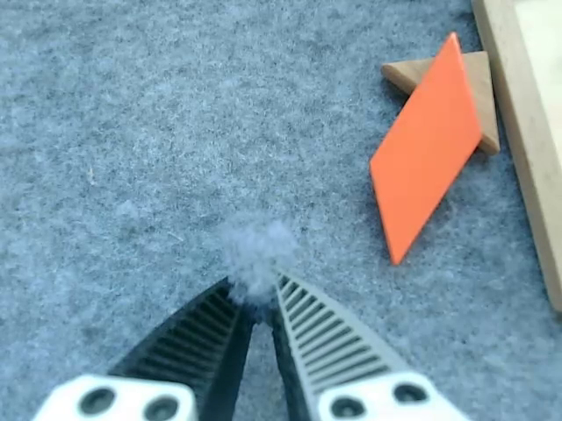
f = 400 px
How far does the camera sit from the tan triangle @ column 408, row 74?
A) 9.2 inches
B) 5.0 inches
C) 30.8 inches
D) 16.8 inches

B) 5.0 inches

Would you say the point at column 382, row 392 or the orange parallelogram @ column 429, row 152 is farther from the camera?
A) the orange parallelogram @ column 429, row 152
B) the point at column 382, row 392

A) the orange parallelogram @ column 429, row 152

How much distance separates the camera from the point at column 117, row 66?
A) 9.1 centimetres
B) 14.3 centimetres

B) 14.3 centimetres

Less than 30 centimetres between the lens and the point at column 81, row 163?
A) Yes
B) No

A) Yes

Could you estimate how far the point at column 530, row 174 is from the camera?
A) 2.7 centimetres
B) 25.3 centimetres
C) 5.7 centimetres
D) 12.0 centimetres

D) 12.0 centimetres

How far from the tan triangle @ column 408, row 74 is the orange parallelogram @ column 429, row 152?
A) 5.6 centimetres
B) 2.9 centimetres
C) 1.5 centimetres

B) 2.9 centimetres

